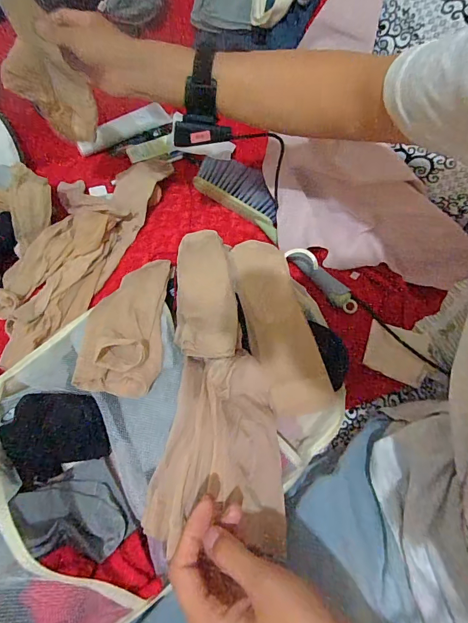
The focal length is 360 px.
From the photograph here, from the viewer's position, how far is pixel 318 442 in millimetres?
489

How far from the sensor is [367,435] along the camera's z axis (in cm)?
49.2

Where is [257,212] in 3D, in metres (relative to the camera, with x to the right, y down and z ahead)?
(0.040, -0.179, 0.624)

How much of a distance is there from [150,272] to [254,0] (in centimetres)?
47.7

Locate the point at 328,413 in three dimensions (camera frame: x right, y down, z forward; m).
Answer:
(0.115, 0.121, 0.487)

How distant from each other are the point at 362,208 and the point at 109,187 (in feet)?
1.57

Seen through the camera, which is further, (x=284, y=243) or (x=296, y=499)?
(x=284, y=243)

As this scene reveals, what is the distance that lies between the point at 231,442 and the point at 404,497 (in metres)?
0.18

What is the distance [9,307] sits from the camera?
524 millimetres

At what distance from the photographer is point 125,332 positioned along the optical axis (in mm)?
438

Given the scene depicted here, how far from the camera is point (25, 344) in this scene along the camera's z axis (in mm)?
483

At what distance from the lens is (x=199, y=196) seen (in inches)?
26.56

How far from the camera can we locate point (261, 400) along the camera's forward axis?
475 millimetres

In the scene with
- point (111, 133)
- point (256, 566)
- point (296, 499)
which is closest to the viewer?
point (256, 566)

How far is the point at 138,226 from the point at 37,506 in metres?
0.42

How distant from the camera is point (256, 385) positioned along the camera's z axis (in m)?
0.47

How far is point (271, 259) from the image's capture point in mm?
517

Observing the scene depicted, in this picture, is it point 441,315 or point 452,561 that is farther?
point 441,315

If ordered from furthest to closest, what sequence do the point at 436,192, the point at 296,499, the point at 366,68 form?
1. the point at 436,192
2. the point at 296,499
3. the point at 366,68

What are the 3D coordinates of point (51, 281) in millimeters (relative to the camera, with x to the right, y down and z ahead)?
(-287, -50, 541)

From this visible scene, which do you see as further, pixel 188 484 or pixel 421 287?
pixel 421 287

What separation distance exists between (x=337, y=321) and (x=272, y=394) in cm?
17.4

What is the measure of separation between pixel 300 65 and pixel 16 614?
57.2 cm
